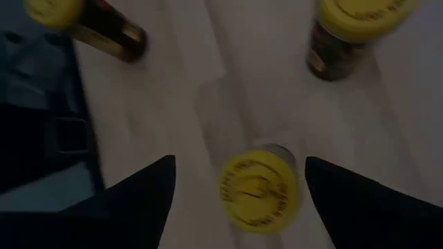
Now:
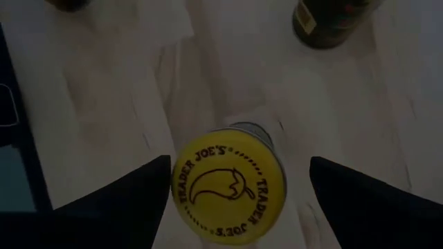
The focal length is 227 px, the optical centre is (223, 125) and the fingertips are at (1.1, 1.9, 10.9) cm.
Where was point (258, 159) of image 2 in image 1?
[278, 169]
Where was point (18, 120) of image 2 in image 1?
[88, 148]
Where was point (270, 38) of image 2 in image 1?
[289, 75]
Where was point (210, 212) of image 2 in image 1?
[246, 208]
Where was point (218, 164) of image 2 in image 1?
[251, 173]
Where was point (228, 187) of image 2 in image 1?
[258, 190]
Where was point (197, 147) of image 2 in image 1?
[235, 162]
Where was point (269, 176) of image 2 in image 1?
[287, 181]
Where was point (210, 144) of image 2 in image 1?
[245, 160]
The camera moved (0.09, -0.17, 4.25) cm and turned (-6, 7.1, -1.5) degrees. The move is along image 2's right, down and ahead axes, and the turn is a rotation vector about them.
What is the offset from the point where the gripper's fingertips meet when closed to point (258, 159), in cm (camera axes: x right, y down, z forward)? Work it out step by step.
In image 1: (278, 169)
Lens distortion: small
With the camera's turn undone = (278, 169) rotated by (6, -7.1, 1.5) degrees = (248, 145)
Parallax in y = 145 - 159 = -14 px
Pixels from centre = 145 - 125 = 20 px
Depth = (focal length * move down - pixels from centre * move ahead) / parallax = (227 * (-0.17) - 20 * 4.25) / (-14) = (-38.59 - 85) / (-14) = -123.59 / (-14) = 8.8 cm
Right of the camera = (x - centre x) * depth / focal length = (258 - 223) * 8.8 / 227 = 1.4 cm
Down from the camera = (y - centre y) * depth / focal length = (159 - 125) * 8.8 / 227 = 1.3 cm
Offset = (right, down, depth) - fingertips = (1.4, 1.3, 8.8) - (1.1, 1.9, 10.9) = (0.3, -0.6, -2.1) cm
If I closed now, would that point be between the fingertips? maybe
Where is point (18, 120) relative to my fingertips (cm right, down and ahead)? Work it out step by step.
In image 1: (88, 148)
Lens distortion: small, but the point shifts too little to triangulate reliably
Depth by eye ≈ 22.5 cm
Right of the camera ≈ -20.7 cm
Down from the camera ≈ -0.6 cm
Offset = (right, down, depth) - fingertips = (-20.7, -0.6, 22.5) - (1.1, 1.9, 10.9) = (-21.8, -2.5, 11.6) cm
If I closed now, would that point be between the fingertips? no
